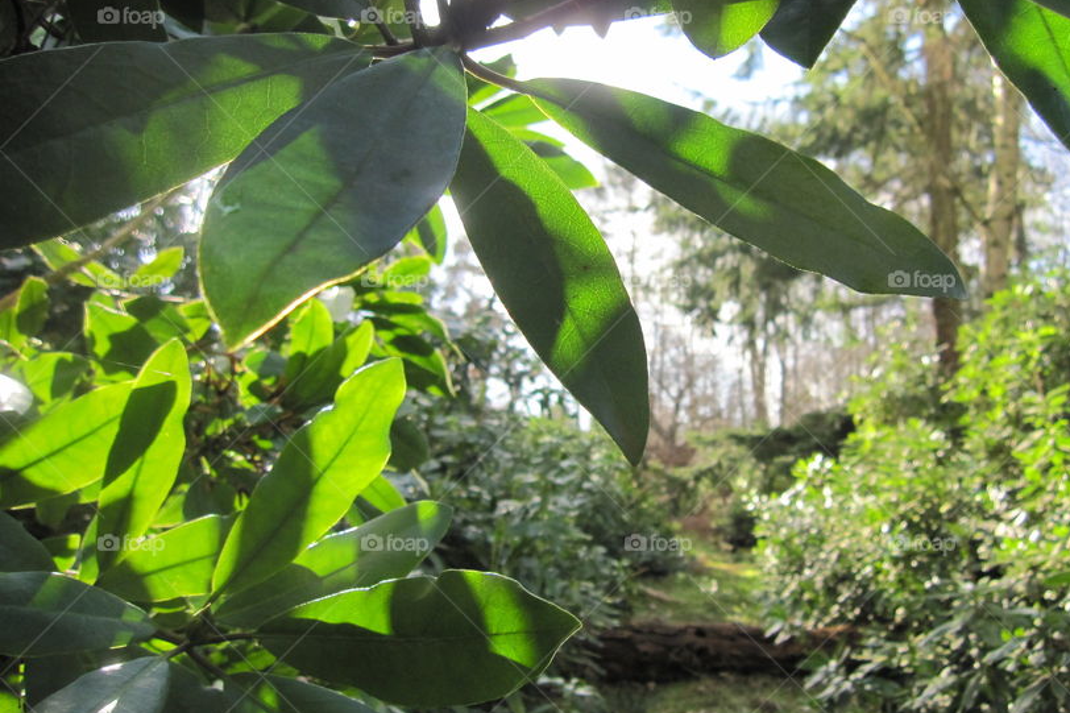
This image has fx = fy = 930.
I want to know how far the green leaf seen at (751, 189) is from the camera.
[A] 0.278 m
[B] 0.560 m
[A]
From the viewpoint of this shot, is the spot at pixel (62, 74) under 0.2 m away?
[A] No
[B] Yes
[A]
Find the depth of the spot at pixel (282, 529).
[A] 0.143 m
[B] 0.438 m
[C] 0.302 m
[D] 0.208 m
[C]
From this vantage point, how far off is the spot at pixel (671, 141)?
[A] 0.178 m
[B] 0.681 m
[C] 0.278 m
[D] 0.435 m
[C]
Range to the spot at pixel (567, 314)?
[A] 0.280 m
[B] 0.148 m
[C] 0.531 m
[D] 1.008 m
[A]
